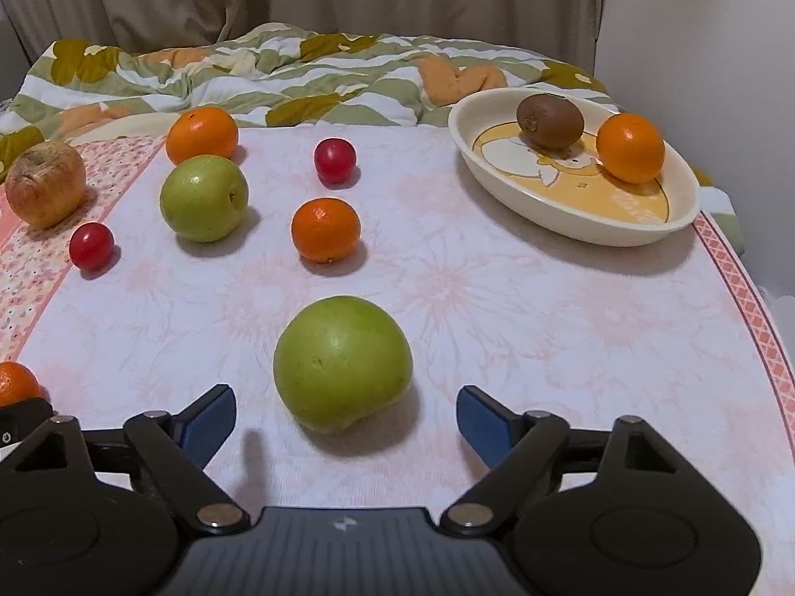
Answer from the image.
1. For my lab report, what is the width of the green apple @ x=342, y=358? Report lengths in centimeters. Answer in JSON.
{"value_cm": 5.0}
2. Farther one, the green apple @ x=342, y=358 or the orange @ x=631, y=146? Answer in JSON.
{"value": "orange"}
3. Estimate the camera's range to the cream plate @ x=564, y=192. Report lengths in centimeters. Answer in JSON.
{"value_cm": 26.6}
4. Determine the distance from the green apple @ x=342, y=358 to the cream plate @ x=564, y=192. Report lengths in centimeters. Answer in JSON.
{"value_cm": 21.8}
